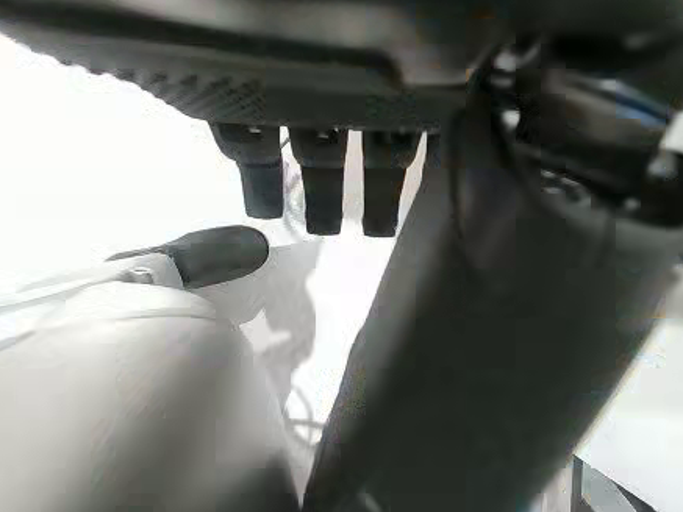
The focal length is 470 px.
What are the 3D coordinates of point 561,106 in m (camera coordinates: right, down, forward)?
(0.024, -0.016, 0.050)

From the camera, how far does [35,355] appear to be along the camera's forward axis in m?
0.117

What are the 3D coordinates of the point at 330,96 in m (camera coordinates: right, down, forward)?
(-0.001, -0.021, 0.065)

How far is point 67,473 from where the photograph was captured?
0.079m

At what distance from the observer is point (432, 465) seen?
0.225 feet

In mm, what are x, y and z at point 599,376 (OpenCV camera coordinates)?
(34, 16, 59)

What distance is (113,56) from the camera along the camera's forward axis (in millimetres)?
56

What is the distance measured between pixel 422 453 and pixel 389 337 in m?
0.019

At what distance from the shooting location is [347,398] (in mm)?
75

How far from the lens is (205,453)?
99 millimetres

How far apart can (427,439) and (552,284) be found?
0.029 m

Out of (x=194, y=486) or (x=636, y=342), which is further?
(x=194, y=486)

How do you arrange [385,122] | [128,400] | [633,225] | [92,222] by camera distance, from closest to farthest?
[633,225] → [385,122] → [128,400] → [92,222]

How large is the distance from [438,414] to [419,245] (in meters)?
0.023

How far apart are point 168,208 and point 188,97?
0.586m

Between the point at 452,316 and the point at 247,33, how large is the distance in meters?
0.039

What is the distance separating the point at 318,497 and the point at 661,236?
6.8 centimetres

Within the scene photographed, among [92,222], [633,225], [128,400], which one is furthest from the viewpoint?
[92,222]

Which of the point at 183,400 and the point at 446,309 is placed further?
the point at 183,400

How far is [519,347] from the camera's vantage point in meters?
0.056

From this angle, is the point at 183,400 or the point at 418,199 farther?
the point at 183,400

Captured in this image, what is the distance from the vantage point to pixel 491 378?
0.059 metres

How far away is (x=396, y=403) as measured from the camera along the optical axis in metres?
0.065
